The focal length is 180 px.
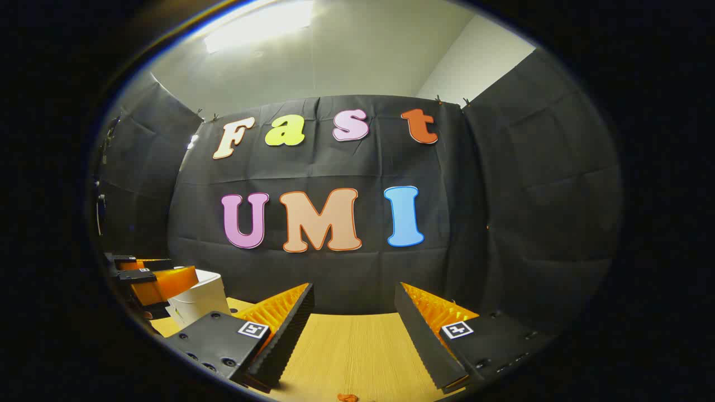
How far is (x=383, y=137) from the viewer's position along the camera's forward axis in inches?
30.45

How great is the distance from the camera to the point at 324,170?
754 mm

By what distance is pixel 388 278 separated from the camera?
658 mm

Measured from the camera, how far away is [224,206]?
2.413 ft

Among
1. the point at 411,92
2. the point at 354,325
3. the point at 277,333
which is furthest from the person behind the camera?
the point at 411,92

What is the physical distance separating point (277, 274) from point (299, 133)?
0.765 meters

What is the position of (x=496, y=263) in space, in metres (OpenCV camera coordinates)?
(0.619, 0.221, 0.592)

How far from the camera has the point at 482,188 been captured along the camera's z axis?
68.8 centimetres

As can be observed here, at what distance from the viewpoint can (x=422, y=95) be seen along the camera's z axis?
1552mm

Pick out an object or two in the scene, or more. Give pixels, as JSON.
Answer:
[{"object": "orange scrap", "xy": [347, 397]}]

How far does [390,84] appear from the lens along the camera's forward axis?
5.395ft

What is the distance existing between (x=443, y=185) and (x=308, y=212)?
1.891 feet

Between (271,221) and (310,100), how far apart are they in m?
0.846

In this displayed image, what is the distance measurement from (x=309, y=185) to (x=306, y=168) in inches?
3.65

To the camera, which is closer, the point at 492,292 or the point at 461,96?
the point at 492,292

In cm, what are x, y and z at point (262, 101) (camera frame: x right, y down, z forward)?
(-110.7, -163.3, 163.4)

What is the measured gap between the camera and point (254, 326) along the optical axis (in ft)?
0.218

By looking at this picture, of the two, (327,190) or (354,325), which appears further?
(327,190)
